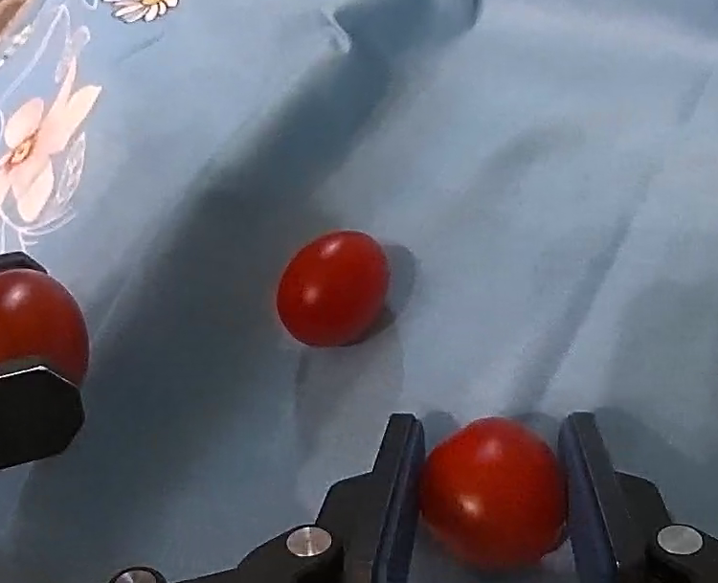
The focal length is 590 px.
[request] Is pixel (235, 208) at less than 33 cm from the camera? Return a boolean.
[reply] true
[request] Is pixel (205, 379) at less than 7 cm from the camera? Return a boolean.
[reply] false
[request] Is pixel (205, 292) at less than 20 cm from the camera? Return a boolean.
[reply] true
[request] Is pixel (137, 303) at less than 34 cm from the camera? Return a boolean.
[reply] true
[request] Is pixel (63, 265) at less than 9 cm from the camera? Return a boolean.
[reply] false
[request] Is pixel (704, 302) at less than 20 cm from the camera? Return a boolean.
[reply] true
